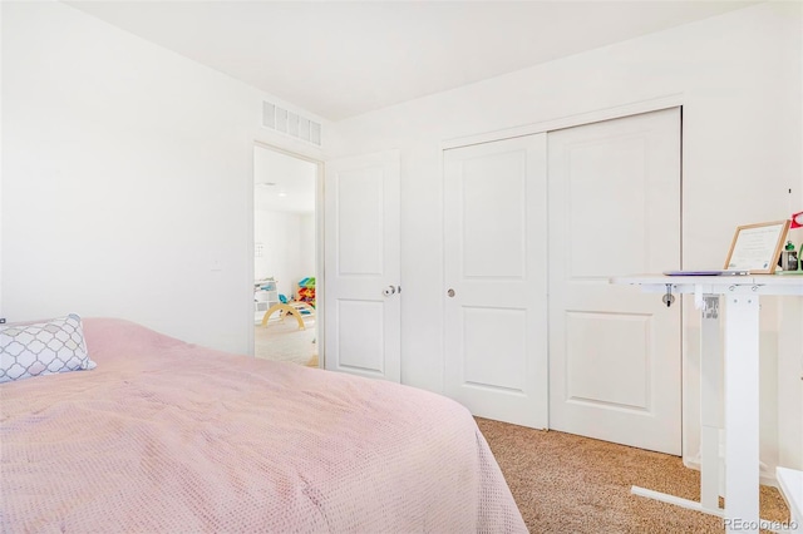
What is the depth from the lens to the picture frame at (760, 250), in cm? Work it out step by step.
Edge pixels: (723, 268), (789, 221)
True size across the line of sight: about 32.7 cm
Size in pixels = sqrt((789 - 723)^2 + (268 - 221)^2) = 81 px
Focal length: about 400 px
Depth = focal length * true size / size in pixels = 400 * 32.7 / 81 = 161.5 cm
